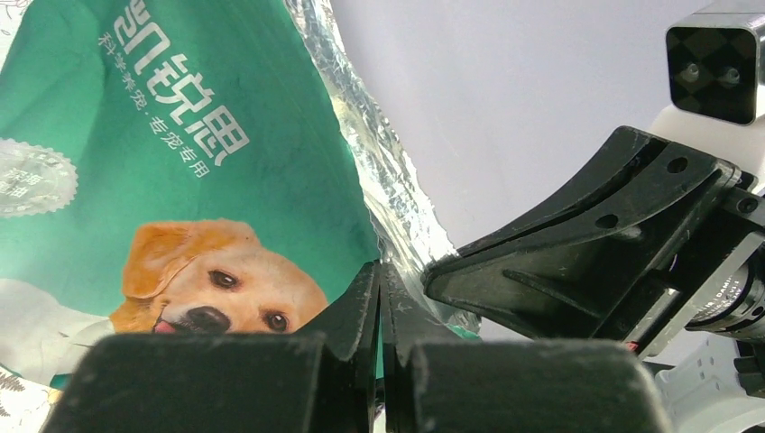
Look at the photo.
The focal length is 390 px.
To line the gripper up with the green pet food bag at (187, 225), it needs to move 9cm left.
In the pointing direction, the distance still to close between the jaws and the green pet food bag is 3cm.
